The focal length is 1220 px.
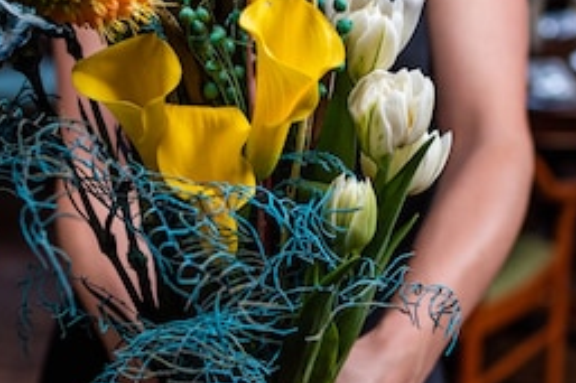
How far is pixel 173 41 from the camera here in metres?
0.77

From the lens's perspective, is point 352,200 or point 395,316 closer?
point 352,200

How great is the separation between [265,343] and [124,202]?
14 cm

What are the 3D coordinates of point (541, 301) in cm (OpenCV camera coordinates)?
(62, 27, 305)

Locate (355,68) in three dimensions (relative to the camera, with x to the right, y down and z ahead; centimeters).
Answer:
(4, -8, 77)

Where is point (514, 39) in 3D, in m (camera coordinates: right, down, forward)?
(0.24, -0.16, 1.29)

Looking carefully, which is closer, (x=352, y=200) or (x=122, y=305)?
(x=352, y=200)

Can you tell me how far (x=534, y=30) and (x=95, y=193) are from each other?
3047 millimetres

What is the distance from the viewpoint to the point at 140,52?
747 millimetres

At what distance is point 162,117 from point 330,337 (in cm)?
22

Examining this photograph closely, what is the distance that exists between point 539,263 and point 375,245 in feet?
7.09

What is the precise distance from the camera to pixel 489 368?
314 cm

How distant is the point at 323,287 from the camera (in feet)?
2.54

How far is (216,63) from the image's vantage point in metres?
0.76

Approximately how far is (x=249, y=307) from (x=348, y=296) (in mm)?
90

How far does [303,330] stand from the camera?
81 centimetres

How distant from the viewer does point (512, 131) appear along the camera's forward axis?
49.4 inches

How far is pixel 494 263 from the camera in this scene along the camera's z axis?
3.97 ft

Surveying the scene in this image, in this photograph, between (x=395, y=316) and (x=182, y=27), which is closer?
(x=182, y=27)

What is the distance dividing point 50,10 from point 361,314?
1.04 feet

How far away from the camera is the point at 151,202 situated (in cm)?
74
